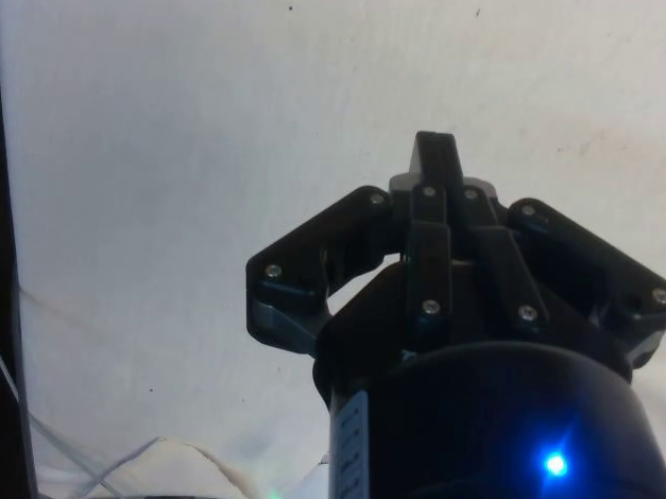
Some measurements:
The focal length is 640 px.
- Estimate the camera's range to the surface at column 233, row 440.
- 0.685 m.
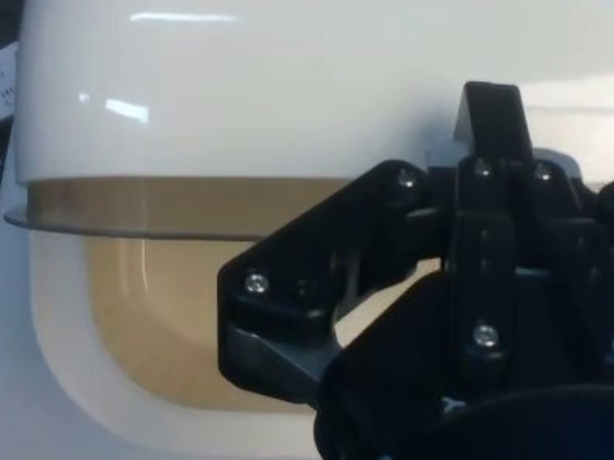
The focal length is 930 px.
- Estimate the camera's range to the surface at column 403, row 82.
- 0.282 m.
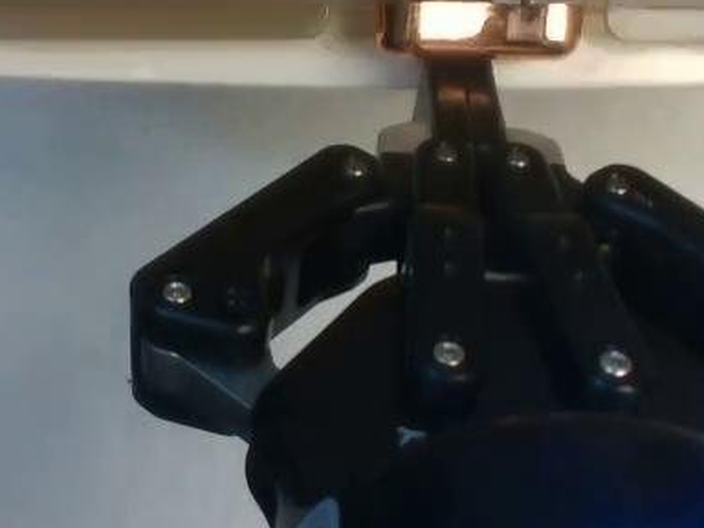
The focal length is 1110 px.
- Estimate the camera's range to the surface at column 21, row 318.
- 0.423 m.
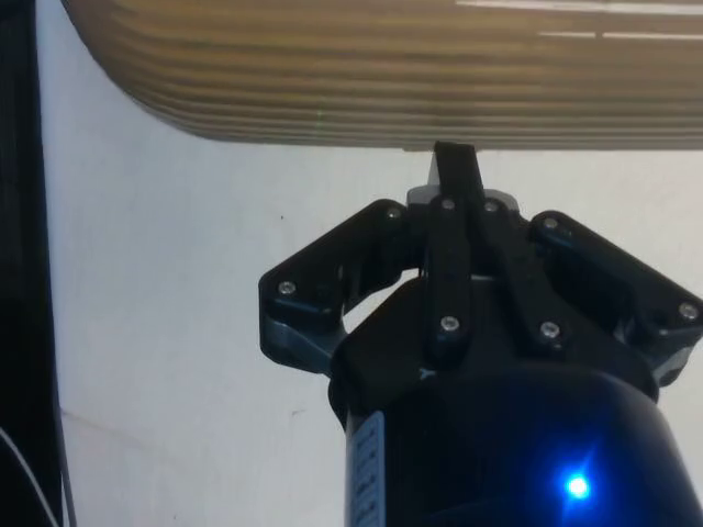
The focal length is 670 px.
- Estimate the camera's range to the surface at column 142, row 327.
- 0.589 m.
